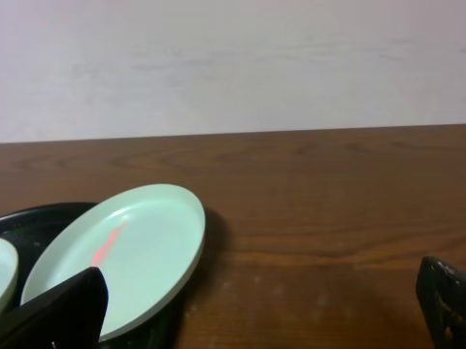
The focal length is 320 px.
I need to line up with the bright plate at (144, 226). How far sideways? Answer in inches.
5.0 in to the left

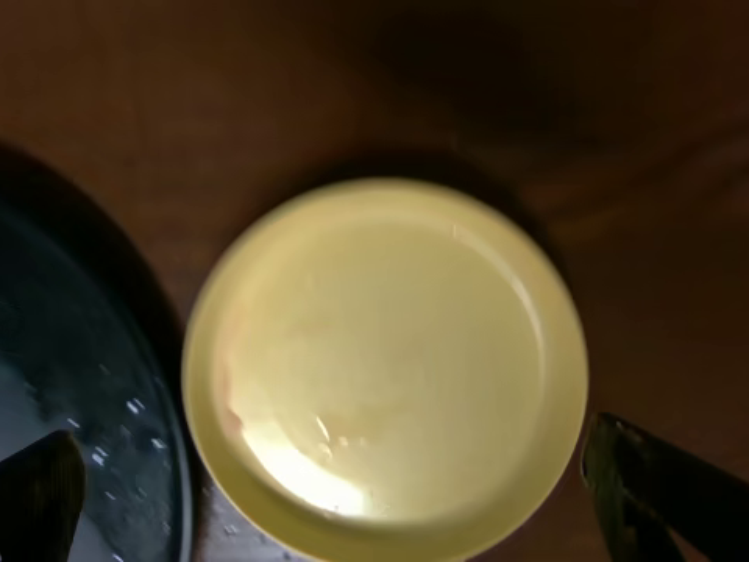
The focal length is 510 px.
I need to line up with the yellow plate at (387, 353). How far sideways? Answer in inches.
1.3 in to the right

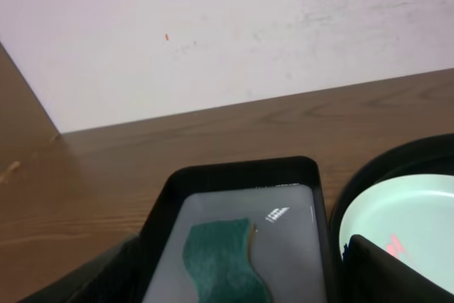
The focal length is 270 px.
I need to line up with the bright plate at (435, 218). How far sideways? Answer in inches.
7.3 in to the right

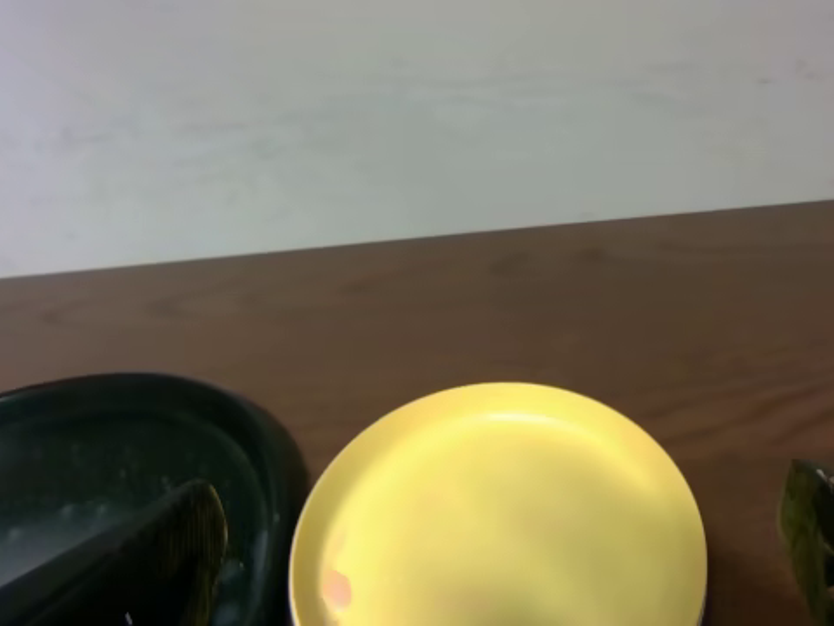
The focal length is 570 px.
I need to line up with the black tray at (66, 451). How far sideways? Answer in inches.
10.8 in to the left

